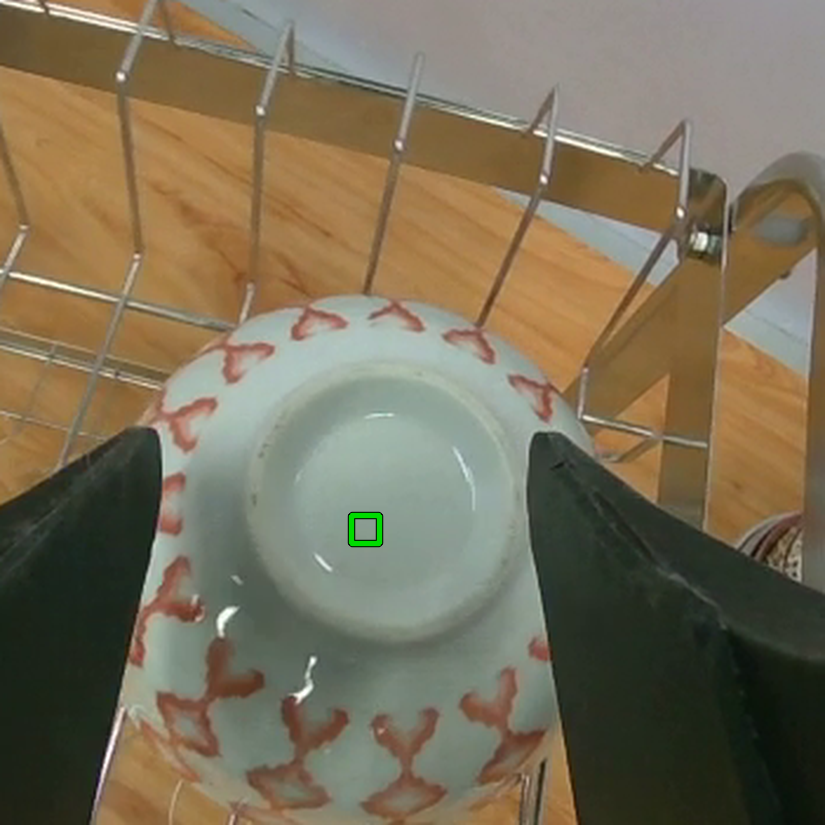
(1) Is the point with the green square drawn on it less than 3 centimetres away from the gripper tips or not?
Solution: Yep.
